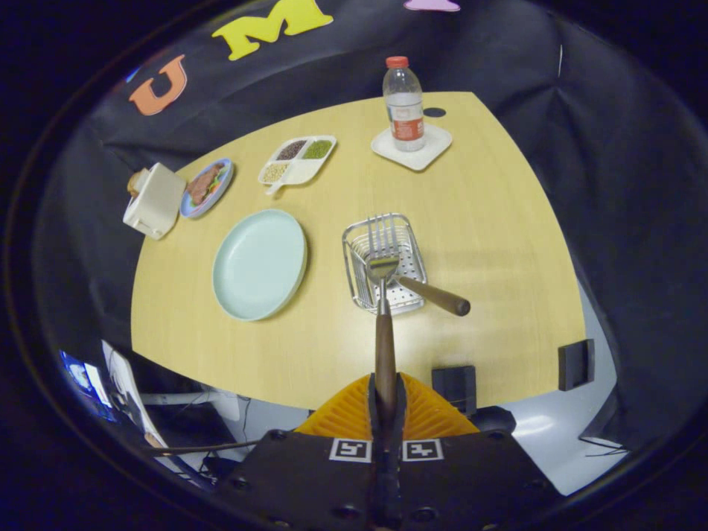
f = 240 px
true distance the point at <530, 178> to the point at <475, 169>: 10.8 centimetres.
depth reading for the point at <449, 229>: 32.8 centimetres.
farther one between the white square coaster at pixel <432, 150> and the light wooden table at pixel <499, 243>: The white square coaster.
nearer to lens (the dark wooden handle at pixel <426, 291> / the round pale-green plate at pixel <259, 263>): The dark wooden handle.
